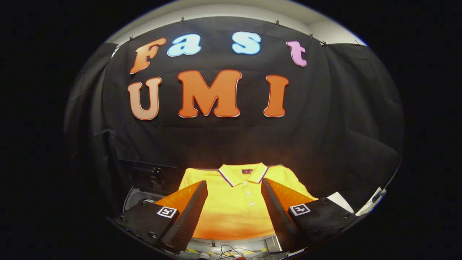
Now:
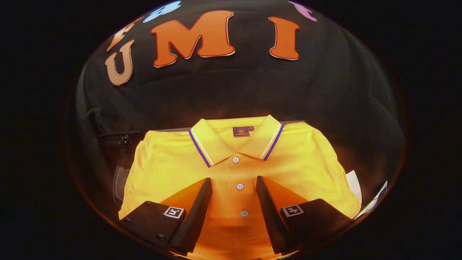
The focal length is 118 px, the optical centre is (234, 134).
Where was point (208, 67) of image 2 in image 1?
[220, 124]
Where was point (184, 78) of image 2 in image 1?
[201, 130]
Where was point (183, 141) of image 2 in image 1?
[214, 175]
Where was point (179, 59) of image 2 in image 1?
[199, 114]
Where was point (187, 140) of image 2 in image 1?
[217, 175]
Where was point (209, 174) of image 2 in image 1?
[232, 190]
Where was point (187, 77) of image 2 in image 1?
[203, 130]
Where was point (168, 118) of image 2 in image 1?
[181, 158]
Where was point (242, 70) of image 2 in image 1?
[244, 128]
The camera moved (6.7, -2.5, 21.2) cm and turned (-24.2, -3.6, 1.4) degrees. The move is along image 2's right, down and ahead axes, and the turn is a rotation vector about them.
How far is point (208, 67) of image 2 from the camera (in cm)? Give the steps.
Same point in image 1: (220, 124)
Lens distortion: too large to triangulate
Estimated depth ~ 45.3 cm
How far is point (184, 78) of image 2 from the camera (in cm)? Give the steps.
Same point in image 1: (201, 130)
Lens distortion: too large to triangulate
Estimated depth ~ 47.6 cm
